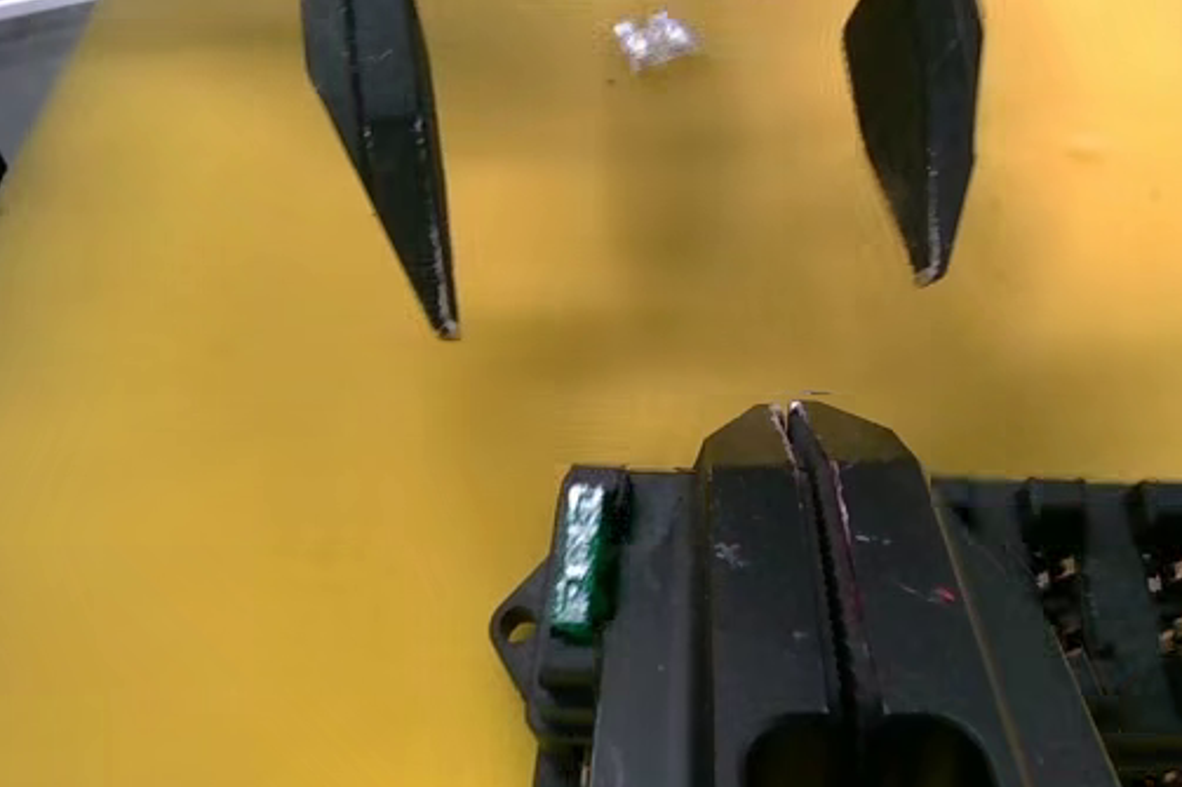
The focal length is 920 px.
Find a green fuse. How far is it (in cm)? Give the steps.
Position in the image: (581, 590)
Endpoints: (576, 642), (590, 485)
Span in pixels = sqrt((590 - 576)^2 + (642 - 485)^2) = 158 px
Actual span: about 2.1 cm
Distance from the camera = focal length * actual span / span in pixels = 920 * 2.1 / 158 = 12.2 cm
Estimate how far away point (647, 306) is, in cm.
18.2
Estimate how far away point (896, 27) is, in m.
0.148
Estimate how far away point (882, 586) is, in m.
0.065
